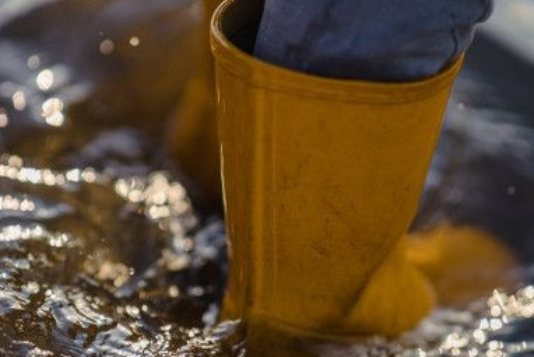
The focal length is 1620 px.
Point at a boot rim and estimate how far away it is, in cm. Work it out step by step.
Location: (294, 81)
Edge pixels: (210, 31), (448, 87)
Span in the image = √((448 - 210)² + (87 - 31)²) = 244 px
Actual span ≈ 14.1 cm
Distance = focal length × actual span / span in the image = 1620 × 14.1 / 244 = 93.6 cm
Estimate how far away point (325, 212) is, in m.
0.981
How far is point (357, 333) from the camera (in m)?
1.062
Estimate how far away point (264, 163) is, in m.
0.967
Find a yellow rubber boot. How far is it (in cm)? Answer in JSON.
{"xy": [320, 186], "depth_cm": 97.0}
